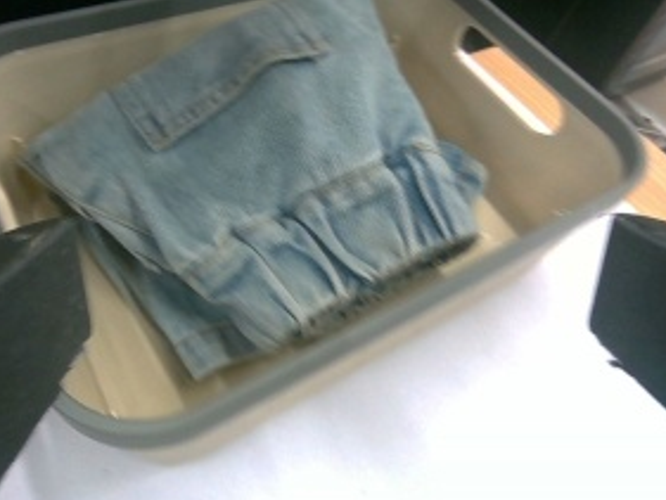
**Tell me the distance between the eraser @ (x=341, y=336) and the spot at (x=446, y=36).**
I don't see an eraser.

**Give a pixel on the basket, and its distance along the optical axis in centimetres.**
(x=257, y=394), 15.0 cm

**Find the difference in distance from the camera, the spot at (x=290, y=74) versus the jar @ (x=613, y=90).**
This photo doesn't show any jar.

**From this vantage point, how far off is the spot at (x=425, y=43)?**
about 32.8 cm

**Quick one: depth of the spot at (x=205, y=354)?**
about 21.5 cm

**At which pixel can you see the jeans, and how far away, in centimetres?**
(x=276, y=186), 22.5 cm

